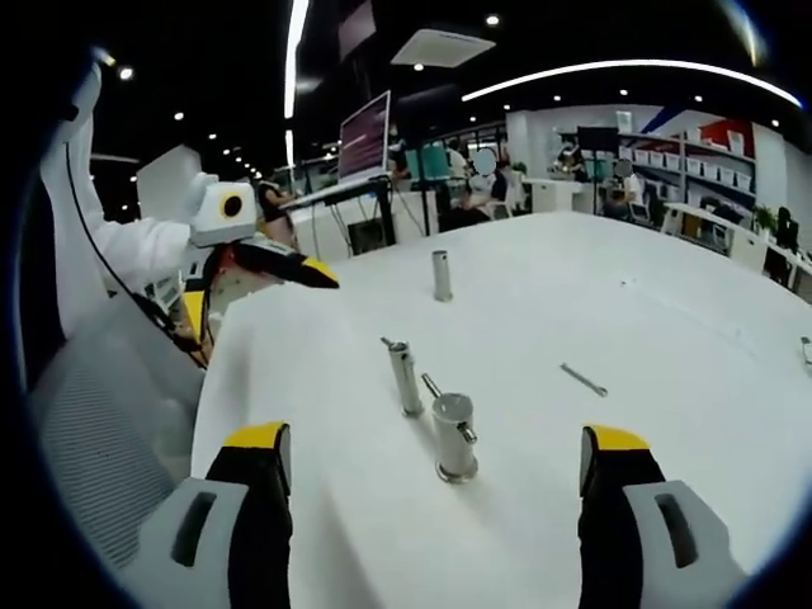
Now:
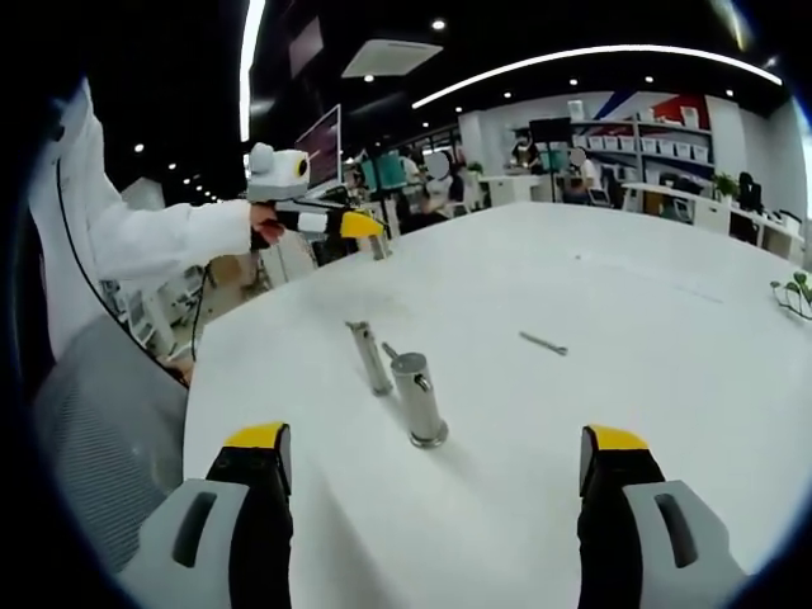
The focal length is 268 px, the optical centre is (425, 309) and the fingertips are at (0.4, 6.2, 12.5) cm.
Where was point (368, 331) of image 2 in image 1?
[407, 354]
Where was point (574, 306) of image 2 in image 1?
[616, 341]
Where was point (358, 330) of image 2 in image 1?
[396, 351]
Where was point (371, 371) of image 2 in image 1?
[403, 389]
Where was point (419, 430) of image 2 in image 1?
[448, 464]
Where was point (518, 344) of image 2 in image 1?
[557, 379]
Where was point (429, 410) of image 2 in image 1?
[464, 451]
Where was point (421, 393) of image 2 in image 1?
[462, 441]
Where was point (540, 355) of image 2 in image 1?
[579, 394]
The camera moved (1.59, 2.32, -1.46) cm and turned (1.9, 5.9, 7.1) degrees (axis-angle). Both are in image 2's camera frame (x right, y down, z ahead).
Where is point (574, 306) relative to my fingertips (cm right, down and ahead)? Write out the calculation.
Match in image 1: (616, 341)
Lens distortion: too large to triangulate
Depth by eye ~ 27.0 cm
Right of the camera ~ 16.8 cm
Down from the camera ~ -0.3 cm
Offset = (right, down, depth) - fingertips = (16.8, -0.3, 27.0) - (0.4, 6.2, 12.5) = (16.4, -6.5, 14.5) cm
Between the fingers? no
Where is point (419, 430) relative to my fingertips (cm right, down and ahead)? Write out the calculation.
Match in image 1: (448, 464)
Lens distortion: too large to triangulate
Depth by eye ~ 15.4 cm
Right of the camera ~ -0.4 cm
Down from the camera ~ 7.5 cm
Offset = (right, down, depth) - fingertips = (-0.4, 7.5, 15.4) - (0.4, 6.2, 12.5) = (-0.8, 1.3, 2.9) cm
Between the fingers? no
